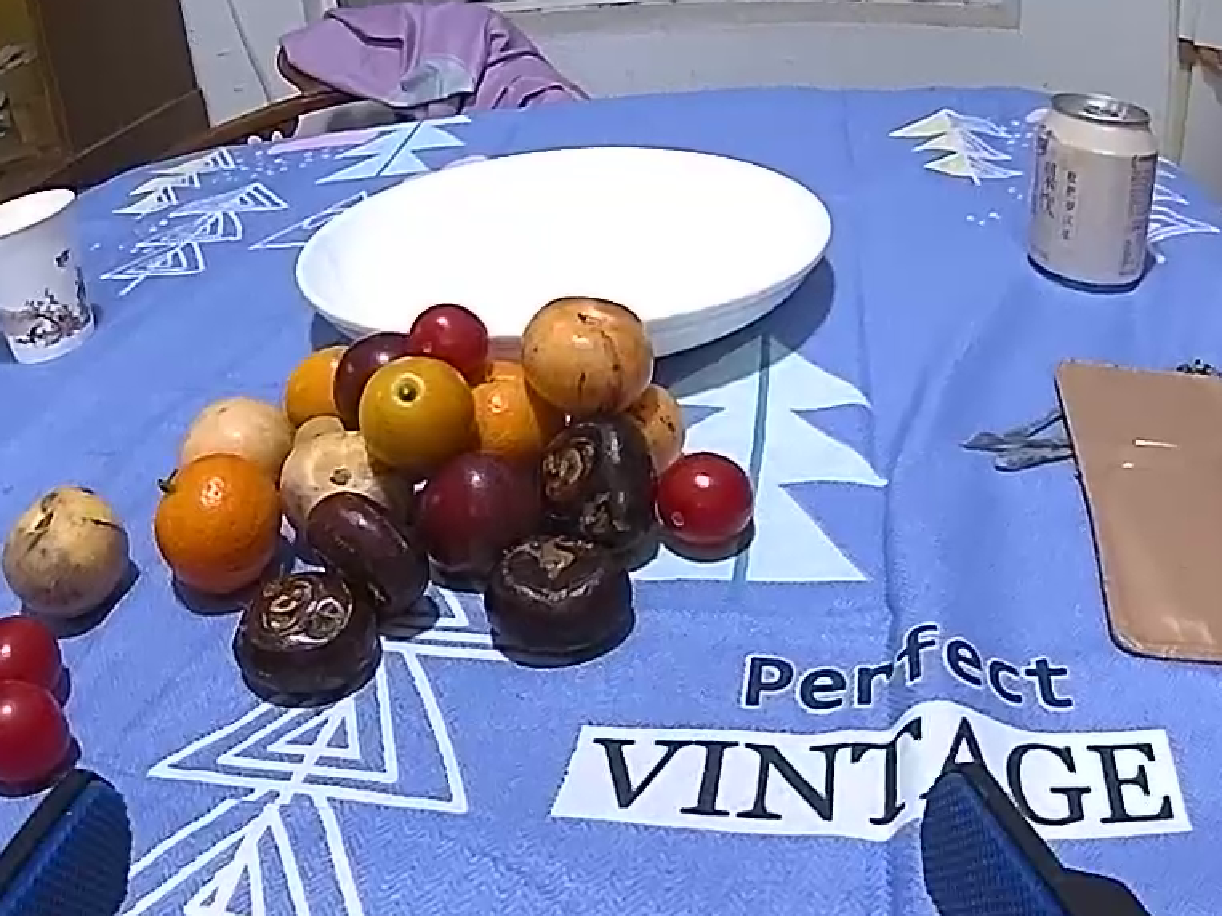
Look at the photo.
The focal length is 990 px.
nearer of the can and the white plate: can
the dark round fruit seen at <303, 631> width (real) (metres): 0.043
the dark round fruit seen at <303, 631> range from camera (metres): 0.276
